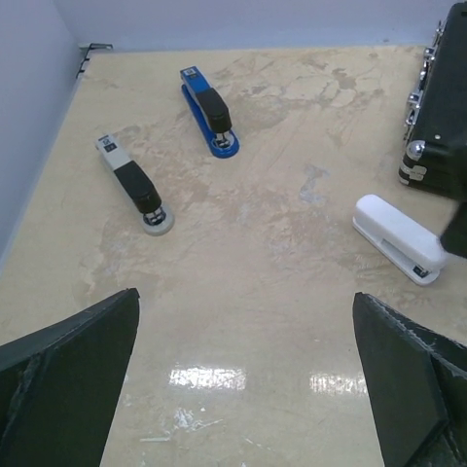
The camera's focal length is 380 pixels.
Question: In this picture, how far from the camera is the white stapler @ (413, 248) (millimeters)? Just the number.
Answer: 351

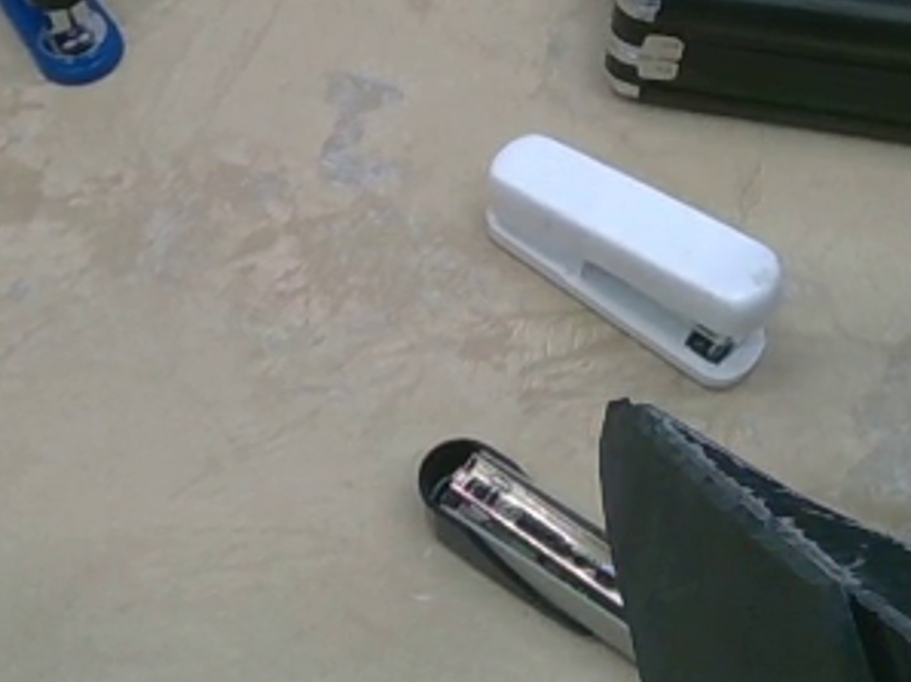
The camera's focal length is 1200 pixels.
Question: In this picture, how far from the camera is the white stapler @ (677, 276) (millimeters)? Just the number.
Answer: 367

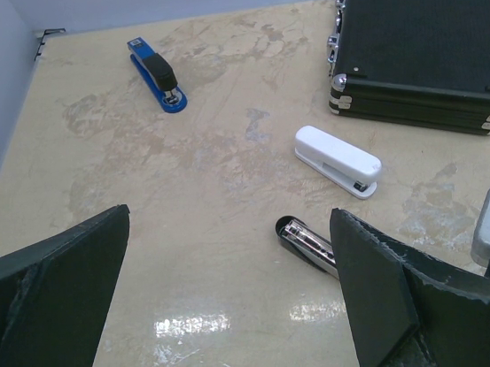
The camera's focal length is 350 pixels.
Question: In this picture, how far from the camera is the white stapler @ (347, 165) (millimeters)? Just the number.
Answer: 363

